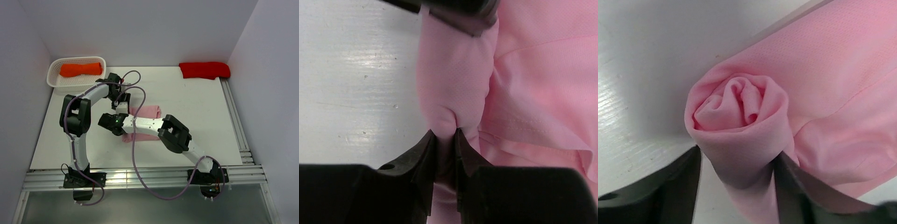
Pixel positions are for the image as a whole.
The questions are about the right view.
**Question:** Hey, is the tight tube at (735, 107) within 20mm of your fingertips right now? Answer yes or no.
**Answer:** No.

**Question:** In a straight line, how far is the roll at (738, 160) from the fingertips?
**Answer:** 0.018m.

